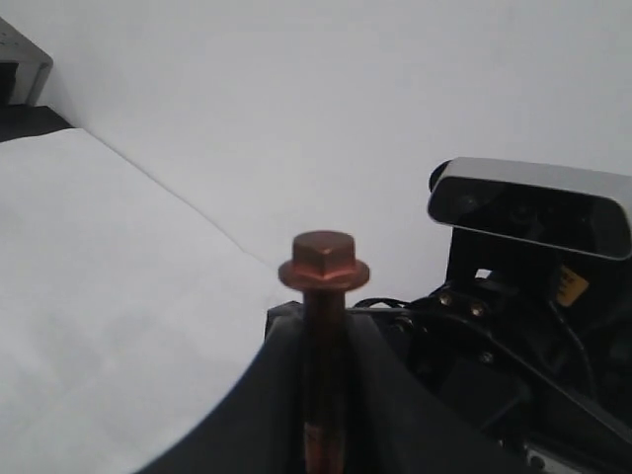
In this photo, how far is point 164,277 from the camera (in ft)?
2.00

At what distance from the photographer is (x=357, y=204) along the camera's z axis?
0.68 m

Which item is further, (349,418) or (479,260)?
(479,260)

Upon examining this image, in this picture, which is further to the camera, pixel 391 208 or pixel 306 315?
pixel 391 208

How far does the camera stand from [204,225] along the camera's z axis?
29.82 inches

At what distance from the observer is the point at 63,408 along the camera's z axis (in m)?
0.41

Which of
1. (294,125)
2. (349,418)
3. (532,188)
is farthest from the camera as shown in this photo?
(294,125)

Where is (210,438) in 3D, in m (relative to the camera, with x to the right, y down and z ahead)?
(-0.015, 0.031, 0.069)

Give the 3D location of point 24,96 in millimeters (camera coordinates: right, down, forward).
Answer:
(-463, -190, 780)

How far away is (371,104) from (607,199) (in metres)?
0.49

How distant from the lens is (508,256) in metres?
0.21

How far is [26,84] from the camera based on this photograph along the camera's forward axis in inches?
30.14

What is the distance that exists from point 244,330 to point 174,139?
31.2cm

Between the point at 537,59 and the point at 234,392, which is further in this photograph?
the point at 537,59

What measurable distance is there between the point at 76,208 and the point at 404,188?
422 millimetres

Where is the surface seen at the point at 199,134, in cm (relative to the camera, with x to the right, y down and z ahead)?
(-17.3, -12.1, 72.4)

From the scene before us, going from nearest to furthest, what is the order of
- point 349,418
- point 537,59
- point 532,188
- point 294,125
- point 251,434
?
1. point 251,434
2. point 349,418
3. point 532,188
4. point 537,59
5. point 294,125

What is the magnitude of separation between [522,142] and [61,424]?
559 millimetres

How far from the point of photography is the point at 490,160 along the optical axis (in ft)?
0.71

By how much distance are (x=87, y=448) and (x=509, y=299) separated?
0.36m

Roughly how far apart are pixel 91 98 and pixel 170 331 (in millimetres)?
423

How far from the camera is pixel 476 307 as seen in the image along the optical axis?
18.3 cm

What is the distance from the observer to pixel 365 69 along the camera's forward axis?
0.63 metres
